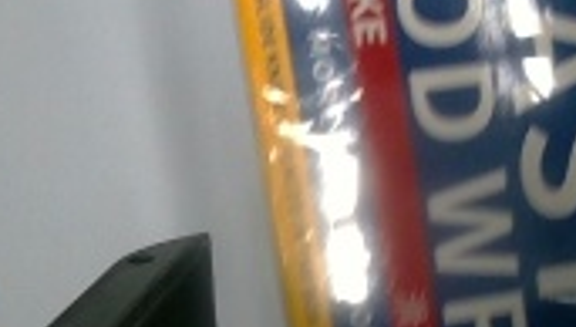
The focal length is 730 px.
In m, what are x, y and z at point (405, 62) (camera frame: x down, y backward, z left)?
(-0.012, -0.085, -0.014)

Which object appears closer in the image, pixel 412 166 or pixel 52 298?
pixel 412 166

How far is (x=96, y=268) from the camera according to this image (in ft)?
0.470

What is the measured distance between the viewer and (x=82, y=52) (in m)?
0.145

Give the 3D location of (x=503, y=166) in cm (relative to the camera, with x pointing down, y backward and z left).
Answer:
(0.0, -8.4, -2.5)

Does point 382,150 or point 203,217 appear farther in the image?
point 203,217

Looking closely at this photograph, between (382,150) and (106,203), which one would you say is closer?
(382,150)

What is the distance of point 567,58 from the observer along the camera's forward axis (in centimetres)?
8.4

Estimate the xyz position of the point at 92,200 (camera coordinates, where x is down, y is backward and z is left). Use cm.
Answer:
(0.7, -14.4, 3.6)

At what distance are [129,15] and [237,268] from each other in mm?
51

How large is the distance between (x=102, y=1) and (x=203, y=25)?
0.019 metres

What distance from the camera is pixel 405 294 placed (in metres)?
0.084

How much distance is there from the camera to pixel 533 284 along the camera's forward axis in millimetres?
83

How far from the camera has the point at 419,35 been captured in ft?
0.280

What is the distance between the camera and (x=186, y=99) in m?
0.143

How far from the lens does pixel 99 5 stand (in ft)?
0.474

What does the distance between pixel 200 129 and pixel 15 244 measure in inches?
1.59

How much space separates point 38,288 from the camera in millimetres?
144

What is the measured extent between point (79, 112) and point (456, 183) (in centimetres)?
8.4

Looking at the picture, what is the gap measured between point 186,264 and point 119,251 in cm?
5.5
